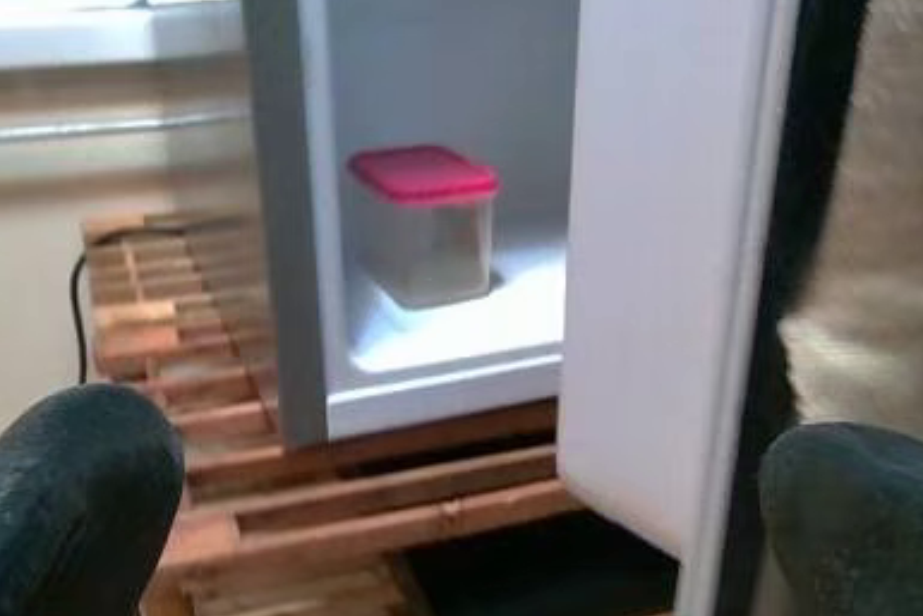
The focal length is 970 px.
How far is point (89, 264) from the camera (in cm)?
72.8
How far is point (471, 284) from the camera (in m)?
0.520
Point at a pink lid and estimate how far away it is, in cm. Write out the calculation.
Position in the image: (425, 171)
Edge pixels: (358, 176), (497, 176)
Size in pixels = 497 - 358 = 139 px
True size ≈ 7.4 cm
Distance = focal length × true size / size in pixels = 970 × 7.4 / 139 = 51.6 cm
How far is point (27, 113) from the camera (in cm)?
75.0
